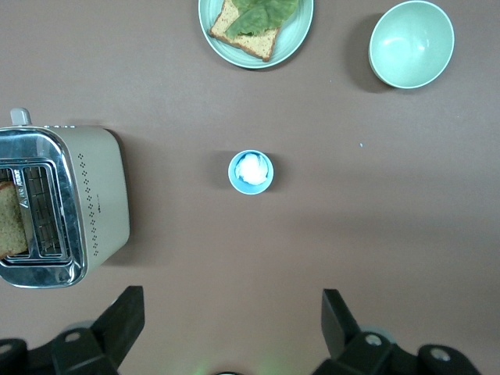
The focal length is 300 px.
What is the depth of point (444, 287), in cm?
62.5
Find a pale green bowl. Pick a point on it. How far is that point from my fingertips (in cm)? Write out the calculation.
Where the fingertips would meet: at (233, 305), depth: about 16.4 cm
Pale green bowl: at (412, 42), depth: about 52.8 cm
Ahead = object depth - fingertip depth = 52.8 - 16.4 = 36.4 cm
Right of the fingertips: about 29.1 cm
Down from the fingertips: about -32.3 cm
Distance = sqrt(ahead^2 + right^2 + down^2) = sqrt(36.4^2 + 29.1^2 + (-32.3)^2) = 56.7 cm
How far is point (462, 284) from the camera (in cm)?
62.2
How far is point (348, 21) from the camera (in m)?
0.54
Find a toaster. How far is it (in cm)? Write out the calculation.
Location: (65, 169)
Edge pixels: (64, 126), (64, 286)
Apparent span = 286 - 126 = 160 px
Real span: about 25.2 cm
Depth = focal length * real span / apparent span = 300 * 25.2 / 160 = 47.2 cm
